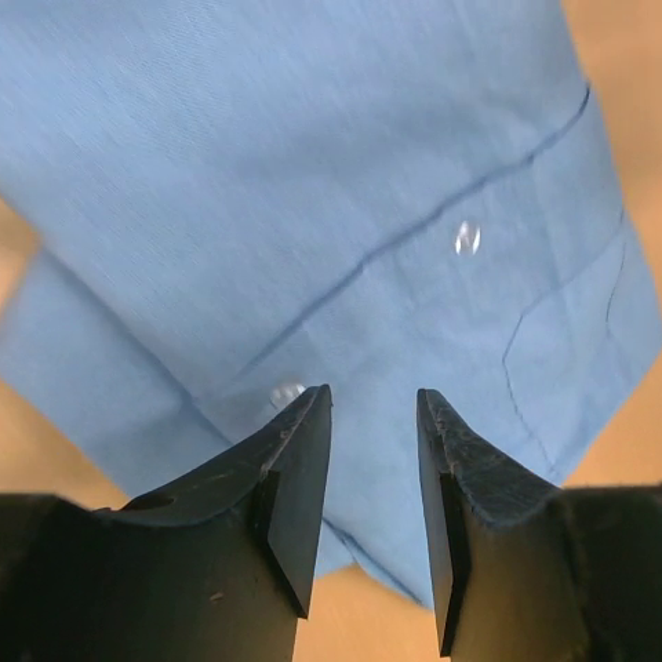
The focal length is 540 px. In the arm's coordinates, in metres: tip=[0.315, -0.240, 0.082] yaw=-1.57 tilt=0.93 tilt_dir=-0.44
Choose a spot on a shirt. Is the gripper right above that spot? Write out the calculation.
Shirt: at (363, 178)
Spot straight below the gripper: (305, 373)
Offset right in the picture ≈ 0.022 m
Offset up in the picture ≈ 0.071 m
Picture right, in the arm's axes = (cos(yaw), sin(yaw)) = (cos(-1.57), sin(-1.57)) = (0.001, -1.000)
Picture up, in the arm's axes = (-sin(yaw), cos(yaw)) = (1.000, 0.001)
Move = offset right × picture right + offset up × picture up = 0.022 × (0.001, -1.000) + 0.071 × (1.000, 0.001) = (0.071, -0.022) m
Target = tip + move = (0.315, -0.240) + (0.071, -0.022) = (0.386, -0.262) m
Distance to move = √(0.071² + (-0.022)²) = 0.074 m
Lined up (within 0.02 m)? 0.074 ≥ 0.02, so no
